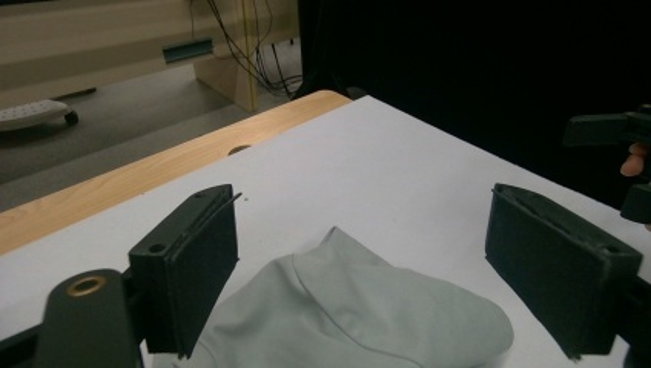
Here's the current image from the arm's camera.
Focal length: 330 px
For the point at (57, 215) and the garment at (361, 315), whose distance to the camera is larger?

The point at (57, 215) is the more distant one.

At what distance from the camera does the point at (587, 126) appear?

Depth: 27.1 cm.

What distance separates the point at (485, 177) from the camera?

It's 43.6 cm away.

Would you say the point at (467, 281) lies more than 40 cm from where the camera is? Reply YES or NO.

NO

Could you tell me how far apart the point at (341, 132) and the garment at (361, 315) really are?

The distance is about 33.0 cm.

